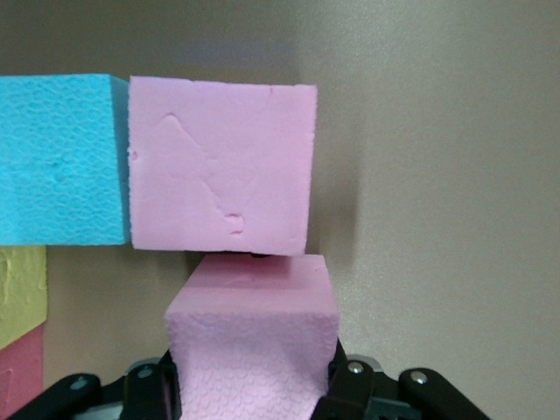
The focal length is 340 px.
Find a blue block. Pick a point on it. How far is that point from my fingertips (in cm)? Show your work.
Where the fingertips would meet: at (259, 334), depth ≈ 16.4 cm
Blue block: at (63, 122), depth ≈ 11.4 cm
Forward = object depth − fingertip depth = 11.4 − 16.4 = -5.0 cm
Right of the fingertips ≈ -6.4 cm
Down from the fingertips ≈ -9.0 cm
Total distance = √(forward² + right² + down²) = √((-5.0)² + (-6.4)² + (-9.0)²) = 12.1 cm
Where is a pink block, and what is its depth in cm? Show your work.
Pixel: (251, 321)
Opposite edges: (169, 337), (336, 337)
Size in pixels = 336 − 169 = 167 px
True size ≈ 5.7 cm
Depth = focal length × true size ÷ size in pixels = 340 × 5.7 ÷ 167 = 11.6 cm
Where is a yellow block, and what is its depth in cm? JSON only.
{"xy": [22, 262], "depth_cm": 16.7}
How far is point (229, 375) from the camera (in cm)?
11.7
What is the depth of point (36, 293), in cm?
18.0
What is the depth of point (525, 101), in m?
0.169
